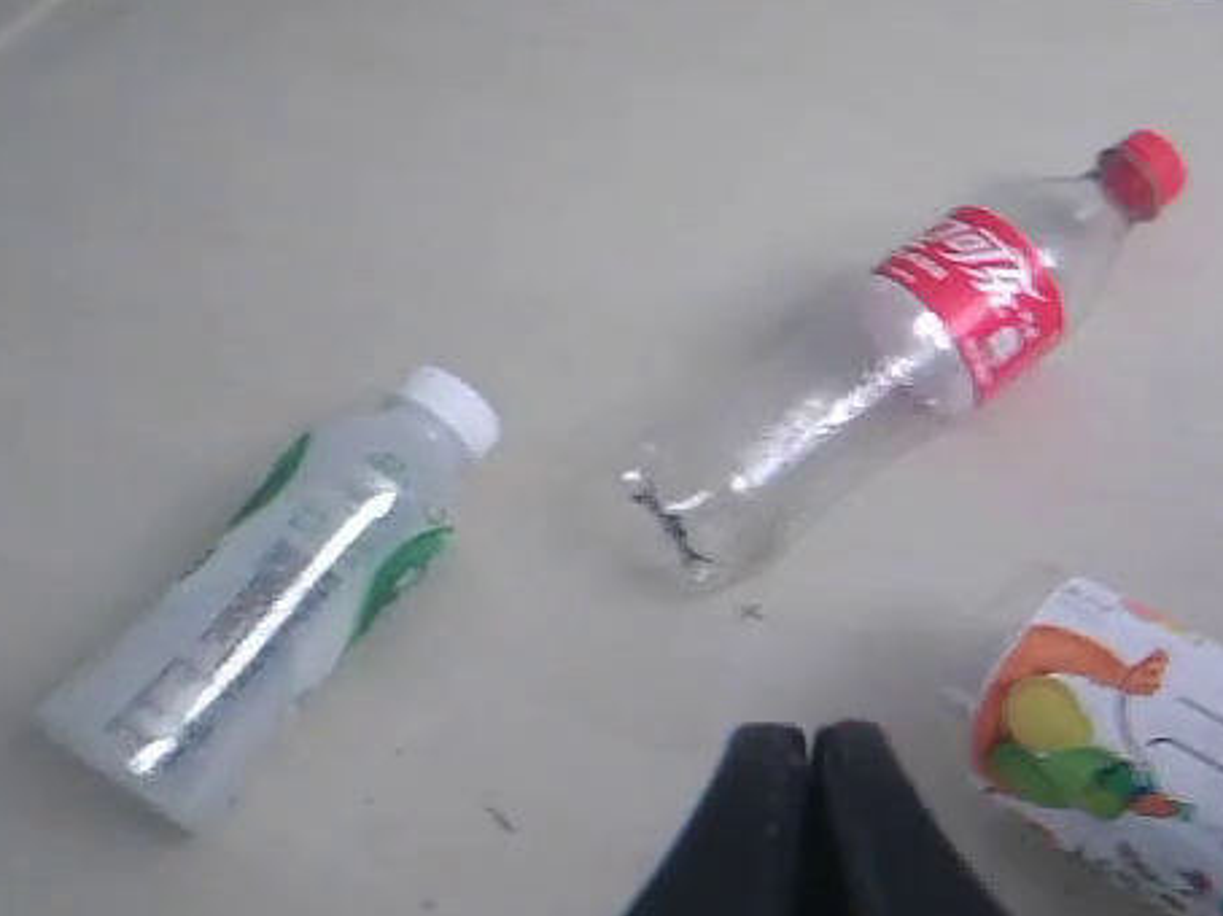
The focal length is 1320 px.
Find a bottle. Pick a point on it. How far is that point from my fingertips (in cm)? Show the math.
Where the fingertips would meet: at (794, 807), depth ~ 12.0 cm
Bottle: at (179, 707), depth ~ 41.9 cm
Forward = object depth - fingertip depth = 41.9 - 12.0 = 29.9 cm
Right of the fingertips ~ -19.4 cm
Down from the fingertips ~ 4.7 cm
Straight-line distance = sqrt(forward**2 + right**2 + down**2) = sqrt(29.9**2 + (-19.4)**2 + 4.7**2) = 36.0 cm
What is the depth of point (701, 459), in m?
0.446
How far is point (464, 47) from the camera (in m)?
0.736
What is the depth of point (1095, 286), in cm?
48.8
